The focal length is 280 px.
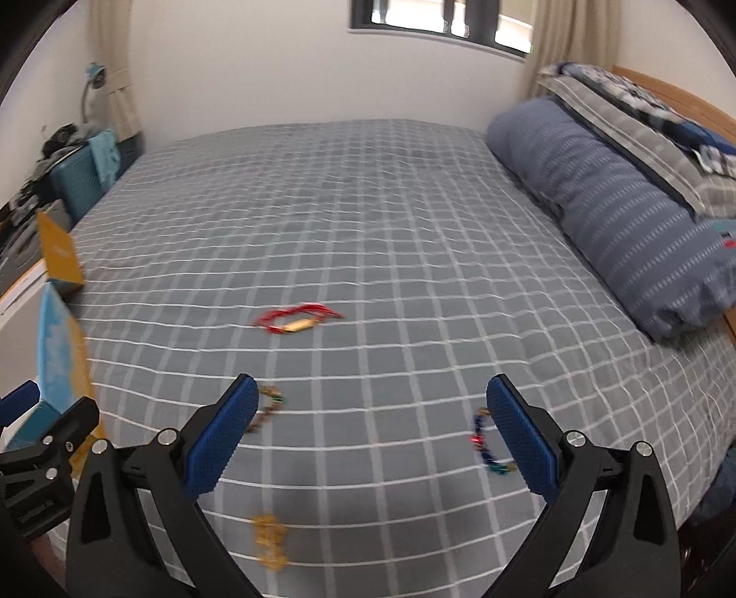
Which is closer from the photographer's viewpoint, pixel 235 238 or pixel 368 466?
pixel 368 466

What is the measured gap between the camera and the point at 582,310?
36.1cm

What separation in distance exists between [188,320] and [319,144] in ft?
2.374

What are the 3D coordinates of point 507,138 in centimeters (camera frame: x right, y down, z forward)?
(40.9, -50.3, 71.1)

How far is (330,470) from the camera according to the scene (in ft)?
0.716

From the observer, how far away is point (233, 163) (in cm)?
74.1

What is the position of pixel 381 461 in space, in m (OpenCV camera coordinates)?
(0.005, 0.146, 0.227)

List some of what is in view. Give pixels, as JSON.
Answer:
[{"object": "window", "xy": [437, 18]}, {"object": "red cord bracelet", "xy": [296, 319]}, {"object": "brown bead bracelet", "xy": [267, 409]}, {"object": "multicoloured bead bracelet", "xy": [485, 441]}, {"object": "rolled blue striped duvet", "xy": [620, 221]}]

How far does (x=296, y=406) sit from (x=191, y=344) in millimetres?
167

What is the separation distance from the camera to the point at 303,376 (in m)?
0.282

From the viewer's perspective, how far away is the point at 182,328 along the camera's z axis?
31.5cm

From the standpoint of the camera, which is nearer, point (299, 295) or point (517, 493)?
point (517, 493)

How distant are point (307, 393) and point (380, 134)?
87.9 centimetres

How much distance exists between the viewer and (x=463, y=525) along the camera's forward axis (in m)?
0.184

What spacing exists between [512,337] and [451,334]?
0.272 feet

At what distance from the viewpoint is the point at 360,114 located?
929 mm

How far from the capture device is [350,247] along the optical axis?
18.27 inches

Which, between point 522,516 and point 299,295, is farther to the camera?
point 299,295
